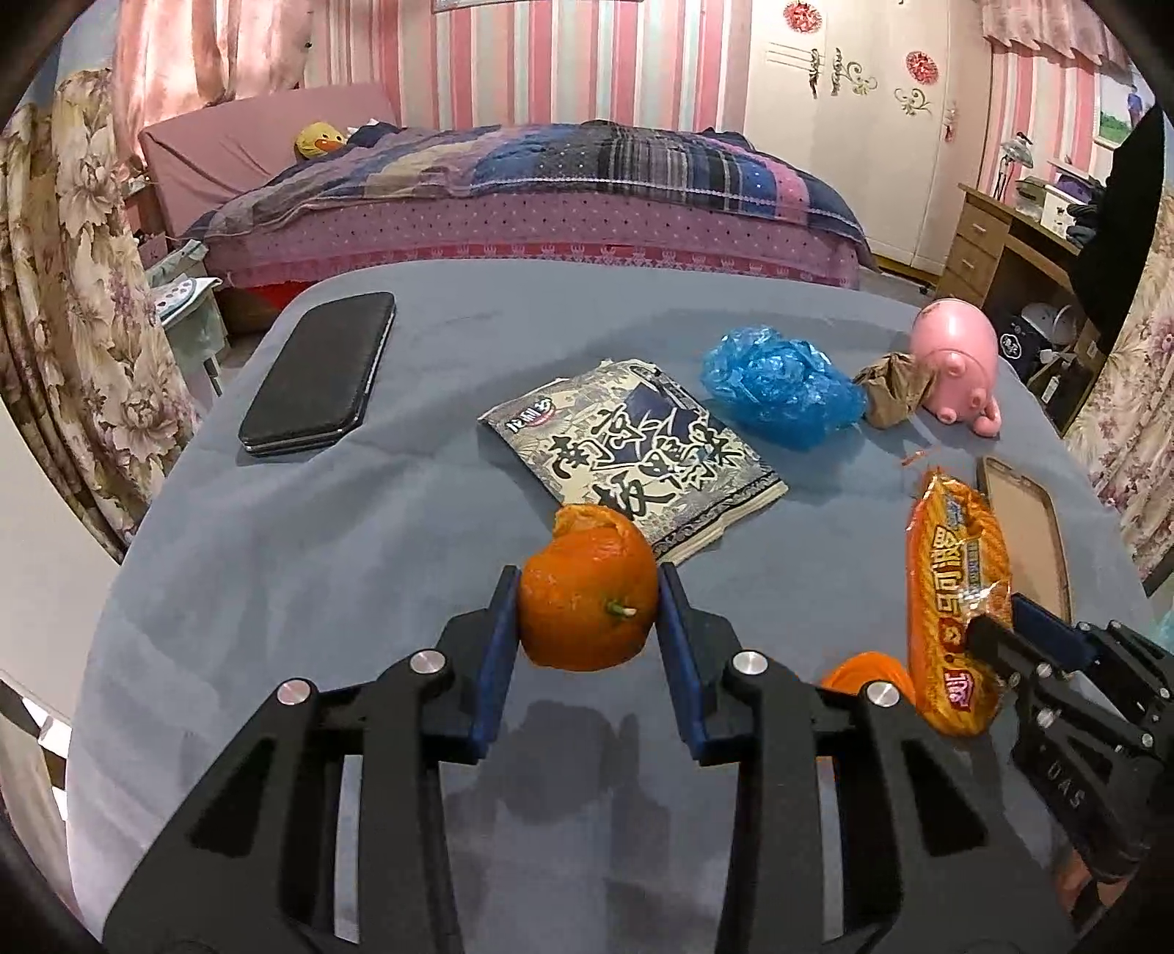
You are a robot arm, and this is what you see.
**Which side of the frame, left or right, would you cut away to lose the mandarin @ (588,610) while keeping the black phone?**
Right

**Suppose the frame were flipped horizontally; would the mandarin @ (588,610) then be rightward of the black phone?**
No

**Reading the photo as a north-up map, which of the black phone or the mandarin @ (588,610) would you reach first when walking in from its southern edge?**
The mandarin

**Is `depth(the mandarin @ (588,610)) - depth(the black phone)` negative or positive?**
Negative

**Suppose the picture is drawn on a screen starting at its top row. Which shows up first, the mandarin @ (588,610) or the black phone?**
The black phone

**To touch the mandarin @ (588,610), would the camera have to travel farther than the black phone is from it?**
No

